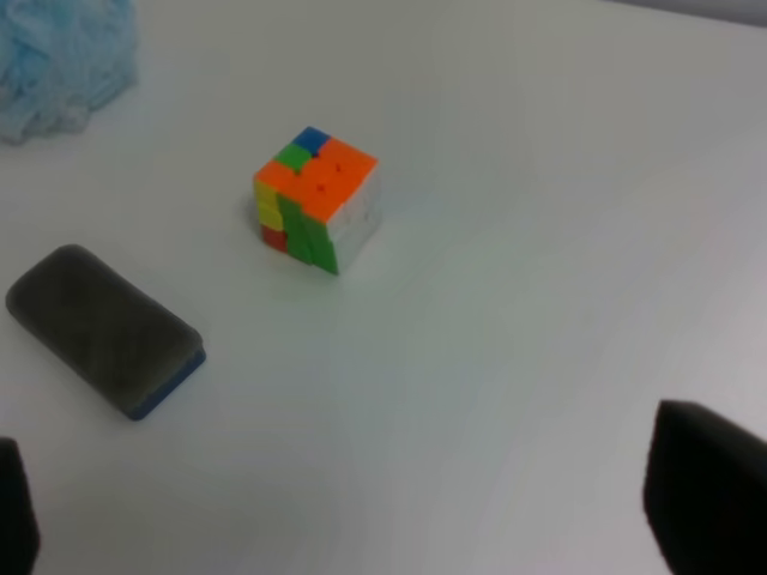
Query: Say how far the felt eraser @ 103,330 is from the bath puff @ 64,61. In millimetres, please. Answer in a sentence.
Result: Going straight from the felt eraser @ 103,330 to the bath puff @ 64,61 covers 203 millimetres.
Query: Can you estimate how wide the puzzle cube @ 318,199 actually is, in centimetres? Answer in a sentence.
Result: The puzzle cube @ 318,199 is roughly 8.2 centimetres across.
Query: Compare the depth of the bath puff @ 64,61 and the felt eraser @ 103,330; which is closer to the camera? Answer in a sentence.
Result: Of the bath puff @ 64,61 and the felt eraser @ 103,330, nearest the camera position is the felt eraser.
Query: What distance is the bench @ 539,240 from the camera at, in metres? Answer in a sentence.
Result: The camera is separated from the bench @ 539,240 by 0.471 metres.
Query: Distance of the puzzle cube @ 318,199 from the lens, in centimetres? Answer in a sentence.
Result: Looking through the camera, the puzzle cube @ 318,199 is about 42.1 centimetres away.
